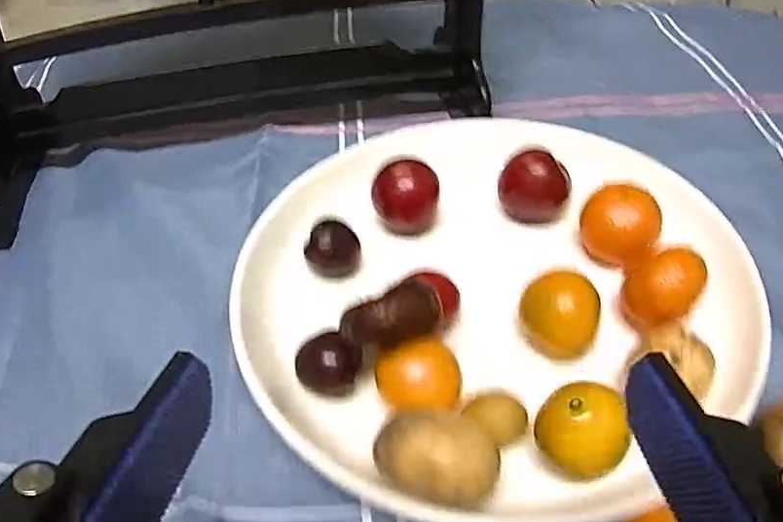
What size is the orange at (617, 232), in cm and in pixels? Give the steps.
Real size ≈ 4.2 cm
Edges: (610, 264), (630, 184)
Size in pixels = √((630 − 610)² + (264 − 184)²) = 82 px
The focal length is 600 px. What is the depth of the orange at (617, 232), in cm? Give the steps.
Depth = focal length × real size ÷ size in pixels = 600 × 4.2 ÷ 82 = 30.7 cm
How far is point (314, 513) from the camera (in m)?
0.212
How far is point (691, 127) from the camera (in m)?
0.402
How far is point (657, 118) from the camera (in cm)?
41.3
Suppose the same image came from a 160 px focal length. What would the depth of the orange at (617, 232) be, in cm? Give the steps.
Depth = focal length × real size ÷ size in pixels = 160 × 4.2 ÷ 82 = 8.2 cm
